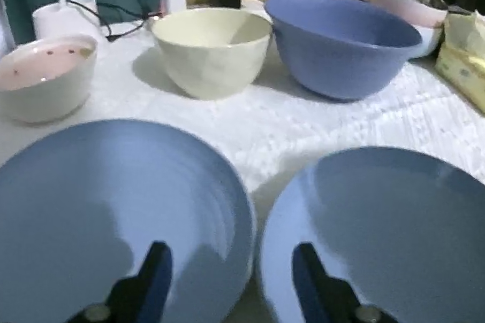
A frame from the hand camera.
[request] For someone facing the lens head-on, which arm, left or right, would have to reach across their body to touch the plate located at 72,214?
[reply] Left
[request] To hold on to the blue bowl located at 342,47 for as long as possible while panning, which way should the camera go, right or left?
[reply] Right
